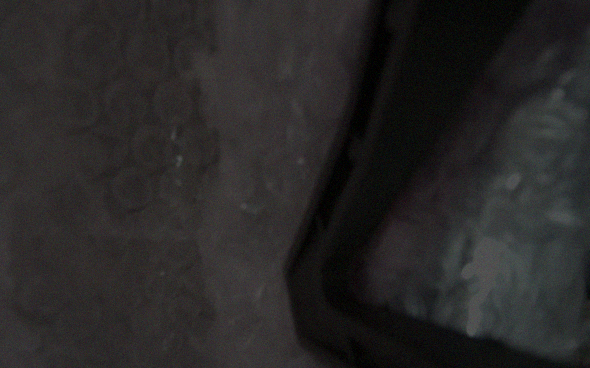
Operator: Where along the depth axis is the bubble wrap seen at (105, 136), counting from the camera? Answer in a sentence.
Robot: In camera coordinates, the bubble wrap seen at (105, 136) has a depth of 0.10 m.
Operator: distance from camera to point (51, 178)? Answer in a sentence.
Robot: From the lens, point (51, 178) is about 0.11 m away.
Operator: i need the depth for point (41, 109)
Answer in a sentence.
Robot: The photo places point (41, 109) at a depth of 0.10 m.
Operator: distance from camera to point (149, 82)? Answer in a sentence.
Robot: The camera is separated from point (149, 82) by 0.10 m.
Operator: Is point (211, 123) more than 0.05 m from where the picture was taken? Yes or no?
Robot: Yes.
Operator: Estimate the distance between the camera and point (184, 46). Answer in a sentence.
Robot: The depth of point (184, 46) is 0.10 m.
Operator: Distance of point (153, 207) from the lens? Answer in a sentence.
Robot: The scene depth at point (153, 207) is 0.11 m.
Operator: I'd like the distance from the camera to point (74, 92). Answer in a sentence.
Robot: The range from the camera to point (74, 92) is 0.10 m.
